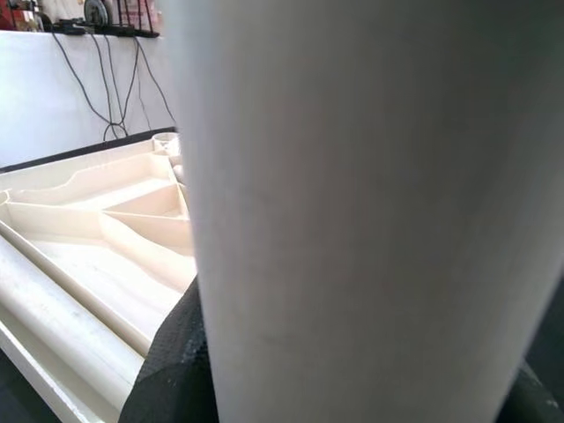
1. please estimate depth for the point at column 498, row 283
55 millimeters
2. Find the distance between the leg near column 352, row 220 and the camera.
50 millimeters
3. What's the distance from my viewpoint to the point at column 322, row 378?
61 millimeters
